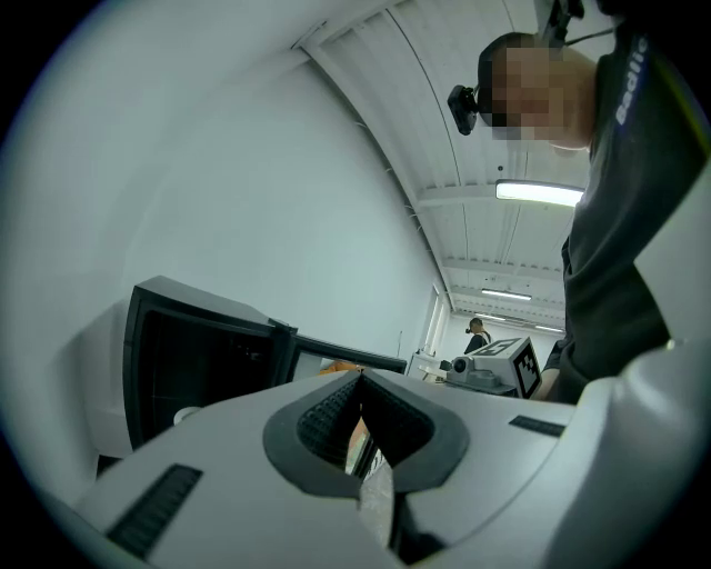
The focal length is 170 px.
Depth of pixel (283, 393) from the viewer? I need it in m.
0.07 meters

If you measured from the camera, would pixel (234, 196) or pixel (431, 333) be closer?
pixel (234, 196)

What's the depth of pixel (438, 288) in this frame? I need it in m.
3.53 meters

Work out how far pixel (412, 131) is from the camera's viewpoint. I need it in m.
1.28 meters

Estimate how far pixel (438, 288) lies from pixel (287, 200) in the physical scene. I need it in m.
3.49 meters

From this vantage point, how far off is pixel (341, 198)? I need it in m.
1.23 meters

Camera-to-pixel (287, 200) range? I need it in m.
0.90 meters

